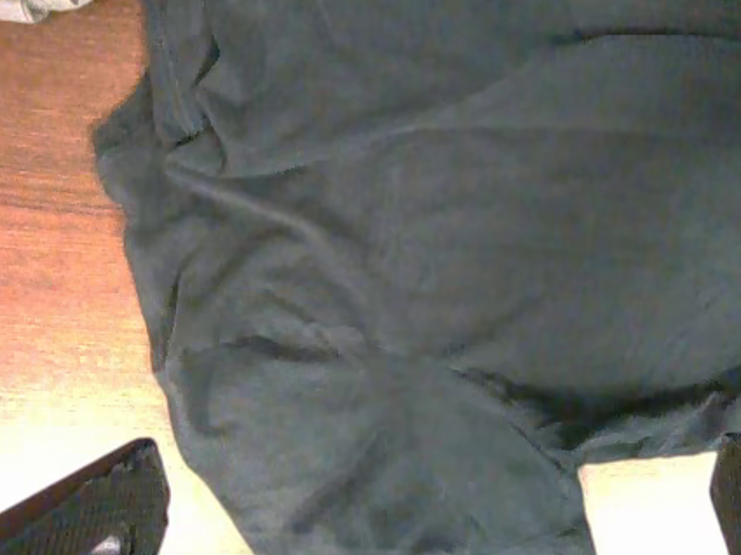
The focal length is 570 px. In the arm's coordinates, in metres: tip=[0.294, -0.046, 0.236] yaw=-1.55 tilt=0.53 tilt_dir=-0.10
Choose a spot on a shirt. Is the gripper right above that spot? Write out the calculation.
Shirt: pixel (496, 213)
Going straight down, the gripper lands at: (413, 353)
Error right in the image ≈ 0.050 m
Error up in the image ≈ 0.085 m
Image right, in the arm's axes = (cos(yaw), sin(yaw)) = (cos(-1.55), sin(-1.55)) = (0.021, -1.000)
Image up, in the arm's axes = (-sin(yaw), cos(yaw)) = (1.000, 0.021)
Move = error right × image right + error up × image up = 0.050 × (0.021, -1.000) + 0.085 × (1.000, 0.021) = (0.086, -0.048) m
Target = tip + move = (0.294, -0.046) + (0.086, -0.048) = (0.380, -0.094) m
Length of the move = √(0.086² + (-0.048)²) = 0.098 m
Lined up (within 0.02 m)? 0.098 ≥ 0.02, so no
